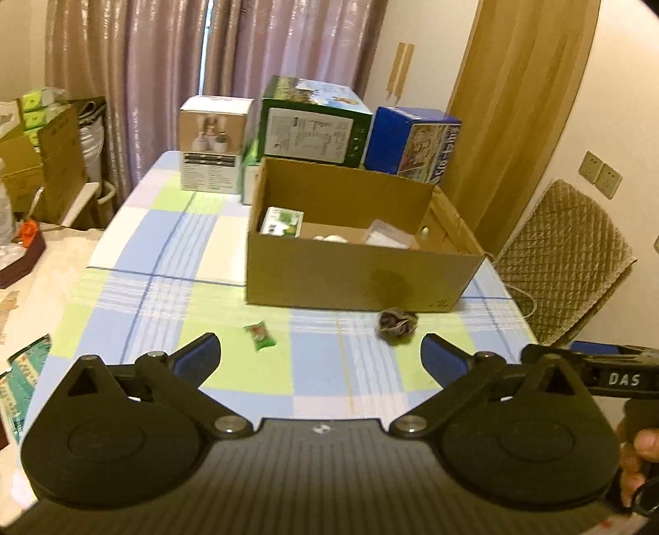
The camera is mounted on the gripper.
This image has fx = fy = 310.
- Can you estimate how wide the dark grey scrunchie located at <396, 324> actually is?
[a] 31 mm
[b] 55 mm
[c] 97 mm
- b
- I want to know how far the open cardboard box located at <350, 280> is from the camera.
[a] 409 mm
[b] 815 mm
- a
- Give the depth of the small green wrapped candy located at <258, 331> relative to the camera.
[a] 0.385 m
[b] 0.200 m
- a
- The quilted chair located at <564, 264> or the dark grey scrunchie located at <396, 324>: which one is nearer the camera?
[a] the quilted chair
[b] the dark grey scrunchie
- b
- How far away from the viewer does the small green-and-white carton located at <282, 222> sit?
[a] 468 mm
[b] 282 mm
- a
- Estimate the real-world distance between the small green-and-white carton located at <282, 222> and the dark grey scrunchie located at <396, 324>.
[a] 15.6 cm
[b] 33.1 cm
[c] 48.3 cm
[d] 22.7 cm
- d
